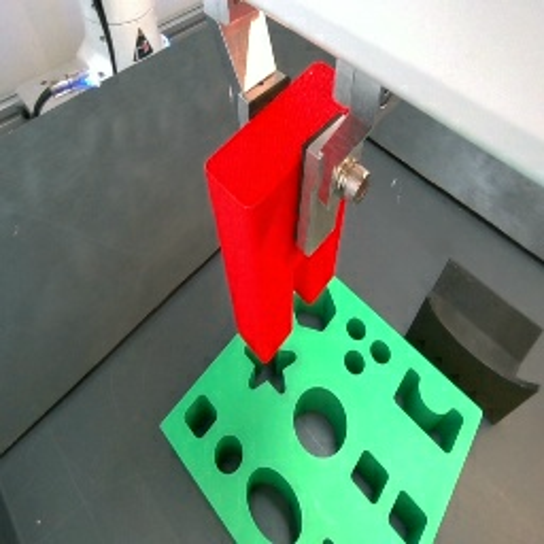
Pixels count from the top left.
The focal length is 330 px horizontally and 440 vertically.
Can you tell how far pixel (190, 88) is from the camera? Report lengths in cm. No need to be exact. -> 67 cm, roughly.
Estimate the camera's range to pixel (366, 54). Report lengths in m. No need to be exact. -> About 0.07 m from the camera.
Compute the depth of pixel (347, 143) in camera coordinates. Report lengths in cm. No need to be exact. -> About 11 cm.
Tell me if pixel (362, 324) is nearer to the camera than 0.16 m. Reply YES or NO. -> NO
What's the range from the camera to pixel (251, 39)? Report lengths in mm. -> 123 mm from the camera.
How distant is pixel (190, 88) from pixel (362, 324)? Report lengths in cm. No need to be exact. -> approx 51 cm
